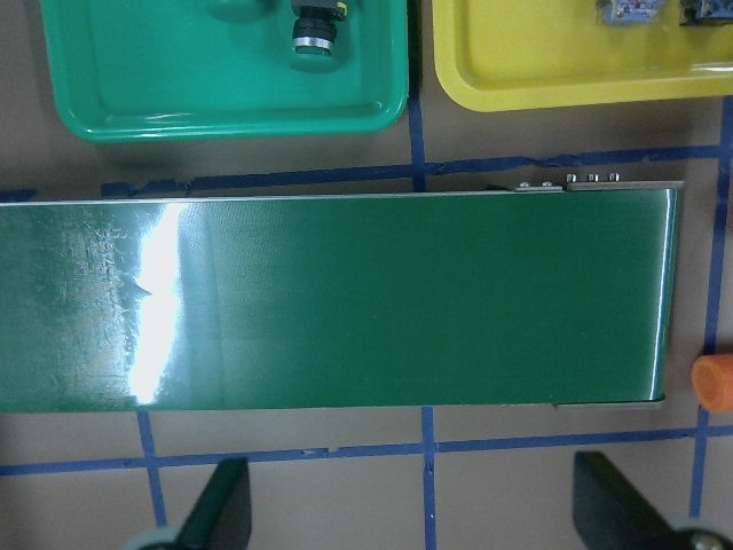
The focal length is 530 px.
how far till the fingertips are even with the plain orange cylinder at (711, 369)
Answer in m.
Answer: 0.259 metres.
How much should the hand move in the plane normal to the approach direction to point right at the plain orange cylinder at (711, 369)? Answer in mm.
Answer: Right: 260 millimetres, down: 46 millimetres.
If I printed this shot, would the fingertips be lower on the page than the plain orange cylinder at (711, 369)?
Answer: Yes.
